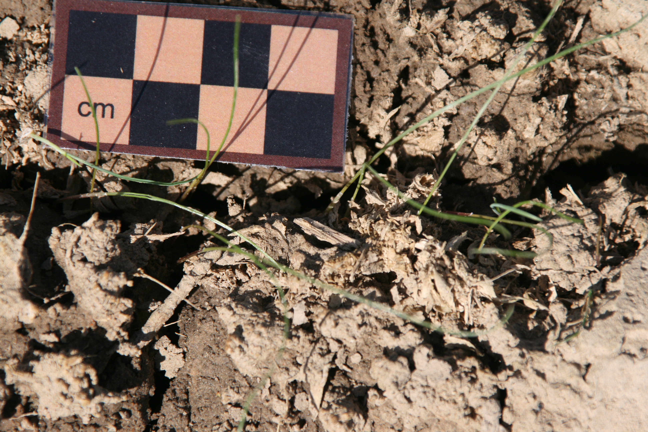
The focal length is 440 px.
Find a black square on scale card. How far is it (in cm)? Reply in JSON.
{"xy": [299, 124], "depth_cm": 6.6}
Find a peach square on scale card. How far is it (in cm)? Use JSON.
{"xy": [105, 108], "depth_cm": 6.6}
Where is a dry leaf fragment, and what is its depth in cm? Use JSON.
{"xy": [326, 234], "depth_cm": 5.9}
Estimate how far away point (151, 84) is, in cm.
6.6
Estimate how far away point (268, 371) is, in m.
0.056
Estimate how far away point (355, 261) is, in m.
0.056
